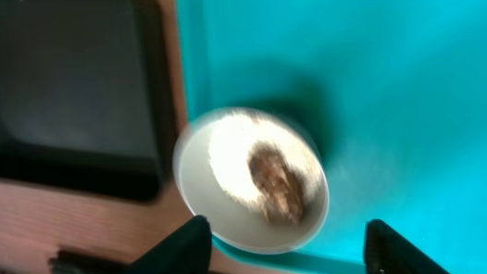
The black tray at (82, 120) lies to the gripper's left.
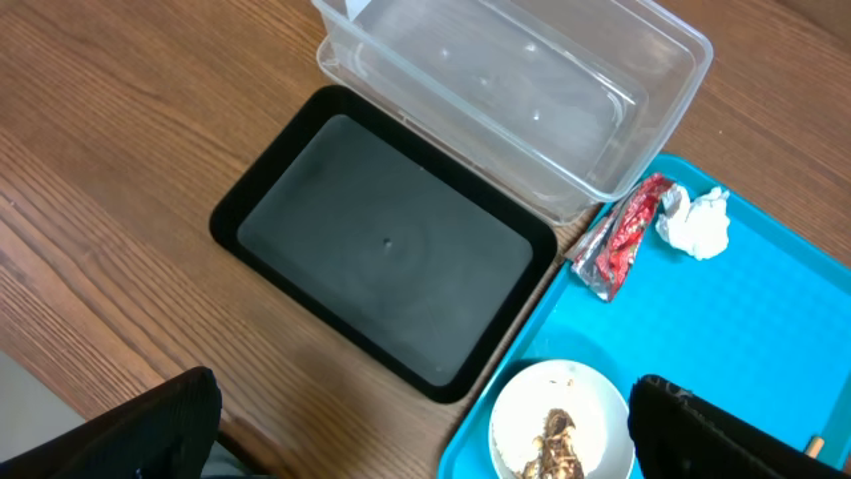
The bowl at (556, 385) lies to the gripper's right.
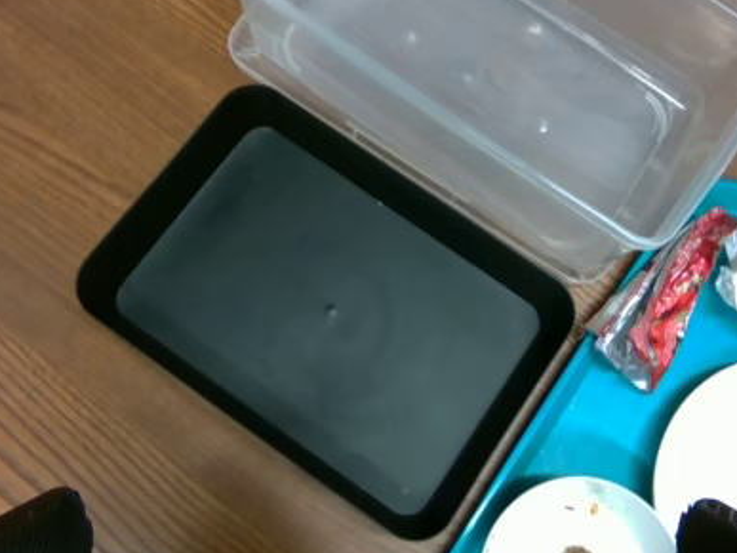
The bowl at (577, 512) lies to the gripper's right.
